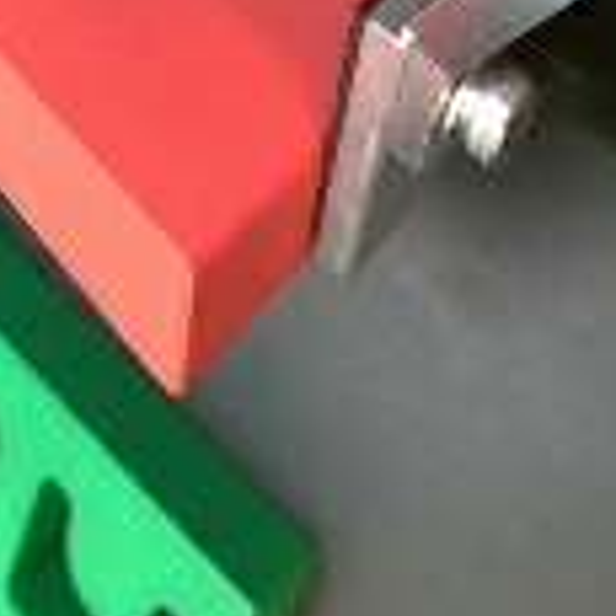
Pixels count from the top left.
The point at (490, 308) lies at roughly 25.8 cm from the camera.
Checking the point at (607, 275) against the point at (420, 72), the farther from the camera turns out to be the point at (607, 275).
Of the point at (115, 382) and the point at (399, 66), the camera is closer to the point at (399, 66).
The point at (495, 366) has a depth from the camera of 25.9 cm.
The vector from the point at (607, 275) to the point at (115, 382) has a length of 15.5 cm.
The distance from the point at (420, 72) to the point at (441, 249) is 15.6 cm.
The distance from the camera to the point at (441, 249) is 26.3 cm.
The straight-line distance between the point at (399, 66) and the point at (490, 308) is 15.5 cm.
